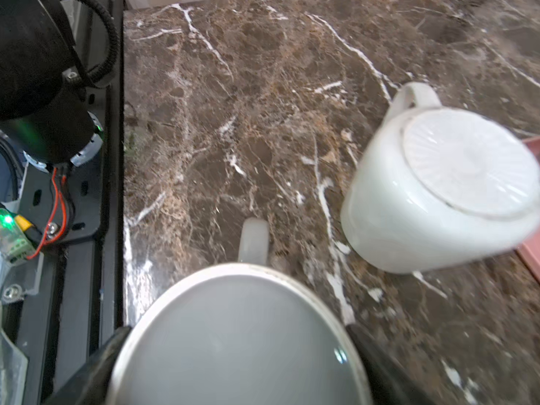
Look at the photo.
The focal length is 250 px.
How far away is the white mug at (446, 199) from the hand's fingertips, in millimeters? I estimate 122mm.
